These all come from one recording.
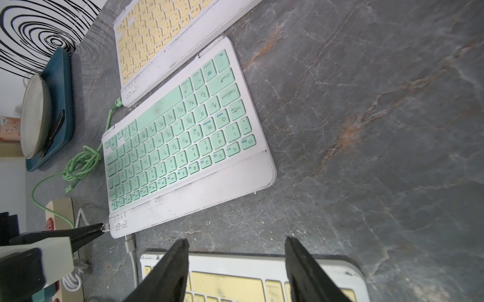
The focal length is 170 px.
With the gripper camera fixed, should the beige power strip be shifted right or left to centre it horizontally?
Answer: right
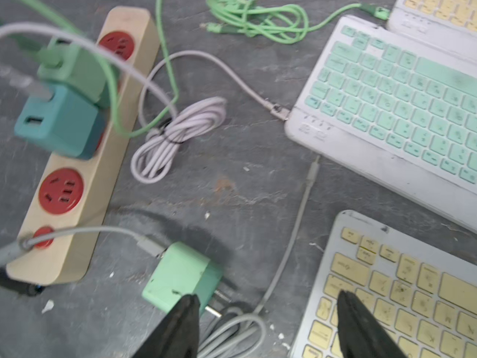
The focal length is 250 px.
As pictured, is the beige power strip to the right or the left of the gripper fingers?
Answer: left
